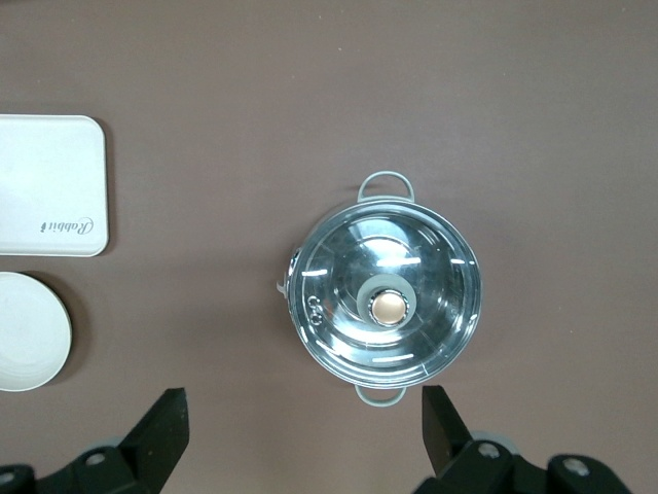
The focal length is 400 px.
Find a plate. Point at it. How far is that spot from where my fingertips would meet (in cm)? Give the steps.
Where the fingertips would meet: pixel (305, 393), depth ≈ 16.4 cm
Plate: pixel (35, 324), depth ≈ 64.8 cm
Ahead = object depth − fingertip depth = 64.8 − 16.4 = 48.4 cm
Right of the fingertips ≈ -47.6 cm
Down from the fingertips ≈ 6.5 cm
Distance = √(ahead² + right² + down²) = √(48.4² + (-47.6)² + 6.5²) = 68.2 cm
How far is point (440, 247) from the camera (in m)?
0.532
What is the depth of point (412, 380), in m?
0.506
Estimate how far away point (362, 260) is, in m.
0.589
